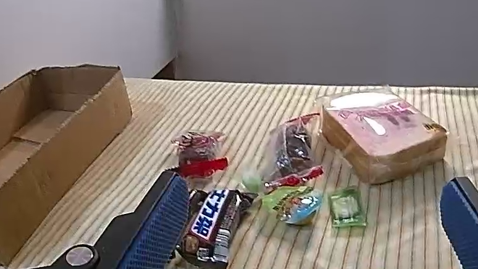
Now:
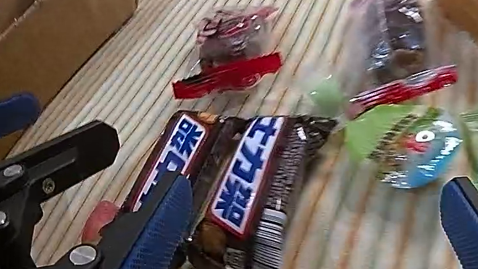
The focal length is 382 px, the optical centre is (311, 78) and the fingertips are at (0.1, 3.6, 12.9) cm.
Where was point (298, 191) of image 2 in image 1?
[236, 225]
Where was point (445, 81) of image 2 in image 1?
[317, 173]
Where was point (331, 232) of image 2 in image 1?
[253, 246]
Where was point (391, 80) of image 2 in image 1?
[288, 174]
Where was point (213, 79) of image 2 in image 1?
[187, 170]
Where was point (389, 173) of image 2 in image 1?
[283, 215]
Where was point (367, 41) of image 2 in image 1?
[277, 153]
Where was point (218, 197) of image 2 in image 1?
[195, 224]
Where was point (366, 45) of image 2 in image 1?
[276, 155]
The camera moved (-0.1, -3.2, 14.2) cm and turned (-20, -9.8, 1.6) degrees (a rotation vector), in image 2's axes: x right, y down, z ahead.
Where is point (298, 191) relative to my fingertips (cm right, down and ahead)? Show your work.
In image 1: (236, 225)
Lens distortion: too large to triangulate
Depth by eye ~ 14.2 cm
Right of the camera ~ -0.5 cm
Down from the camera ~ 4.4 cm
From the fingertips = (right, down, depth) - fingertips = (-0.5, 4.4, 14.2) - (0.1, 3.6, 12.9) = (-0.6, 0.8, 1.3) cm
Between the fingers? maybe
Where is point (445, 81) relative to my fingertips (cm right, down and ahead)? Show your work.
In image 1: (317, 173)
Lens distortion: too large to triangulate
Depth by eye ~ 15.6 cm
Right of the camera ~ 5.7 cm
Down from the camera ~ 0.1 cm
From the fingertips = (right, down, depth) - fingertips = (5.7, 0.1, 15.6) - (0.1, 3.6, 12.9) = (5.6, -3.5, 2.7) cm
Between the fingers? no
